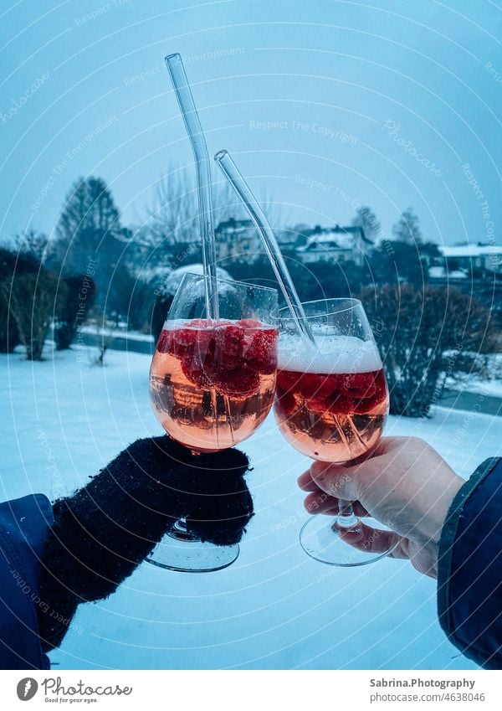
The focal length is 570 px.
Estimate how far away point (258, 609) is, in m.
0.45
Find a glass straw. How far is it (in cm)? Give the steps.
Position in the image: (201, 178)
Endpoints: (178, 55), (216, 319)
Apparent size = √((216 - 178)² + (319 - 55)²) = 267 px
Actual size ≈ 16.6 cm
Depth = focal length · actual size / apparent size = 570 · 16.6 / 267 = 35.4 cm
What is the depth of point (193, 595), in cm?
44.1
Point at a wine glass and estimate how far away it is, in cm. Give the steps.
Position in the image: (212, 387)
Endpoints: (187, 570), (227, 281)
Apparent size = √((227 - 187)² + (570 - 281)²) = 292 px
Actual size ≈ 19.1 cm
Depth = focal length · actual size / apparent size = 570 · 19.1 / 292 = 37.3 cm
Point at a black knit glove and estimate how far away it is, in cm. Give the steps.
Position in the image: (135, 522)
Endpoints: (41, 587), (240, 451)
Apparent size = √((240 - 41)² + (587 - 451)²) = 241 px
Actual size ≈ 17.8 cm
Depth = focal length · actual size / apparent size = 570 · 17.8 / 241 = 42.1 cm
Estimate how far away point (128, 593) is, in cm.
43.3
